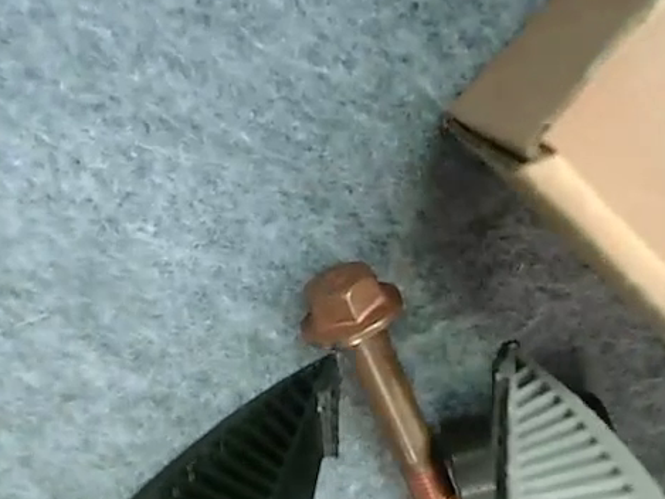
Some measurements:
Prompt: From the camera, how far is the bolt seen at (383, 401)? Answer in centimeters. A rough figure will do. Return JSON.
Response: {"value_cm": 13}

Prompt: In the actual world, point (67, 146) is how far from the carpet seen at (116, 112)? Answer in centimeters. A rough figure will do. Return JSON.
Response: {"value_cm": 1}

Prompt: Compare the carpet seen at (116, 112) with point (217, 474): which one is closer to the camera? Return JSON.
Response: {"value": "point (217, 474)"}

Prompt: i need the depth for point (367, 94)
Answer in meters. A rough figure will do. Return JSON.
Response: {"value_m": 0.12}

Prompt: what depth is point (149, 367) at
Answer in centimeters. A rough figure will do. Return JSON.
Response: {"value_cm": 14}

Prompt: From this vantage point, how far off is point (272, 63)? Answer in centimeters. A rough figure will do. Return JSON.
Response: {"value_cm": 12}

